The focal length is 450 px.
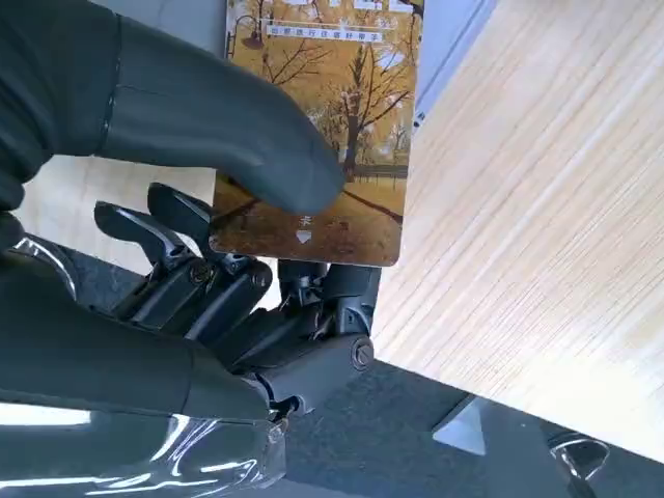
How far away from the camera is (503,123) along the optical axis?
7.38 inches

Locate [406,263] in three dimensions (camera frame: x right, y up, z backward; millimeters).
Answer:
(36, -7, -216)

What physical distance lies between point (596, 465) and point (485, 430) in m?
0.68

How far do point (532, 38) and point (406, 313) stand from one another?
0.443 feet

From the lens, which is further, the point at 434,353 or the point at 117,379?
the point at 434,353

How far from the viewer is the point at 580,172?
0.673 ft

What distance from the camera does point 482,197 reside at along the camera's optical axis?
0.20 metres

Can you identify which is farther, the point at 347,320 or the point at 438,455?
the point at 438,455

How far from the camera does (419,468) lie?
1541 mm

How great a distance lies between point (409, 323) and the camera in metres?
0.24

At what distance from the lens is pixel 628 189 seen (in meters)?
0.21

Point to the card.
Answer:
(328, 136)

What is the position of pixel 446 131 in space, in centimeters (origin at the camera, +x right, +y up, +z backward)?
(4.7, 4.9, -18.6)

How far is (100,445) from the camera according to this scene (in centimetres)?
7.3

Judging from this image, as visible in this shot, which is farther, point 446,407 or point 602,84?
point 446,407

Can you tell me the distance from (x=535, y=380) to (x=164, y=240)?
243 millimetres

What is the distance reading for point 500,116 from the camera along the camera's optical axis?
186 millimetres

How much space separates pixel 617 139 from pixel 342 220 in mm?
155
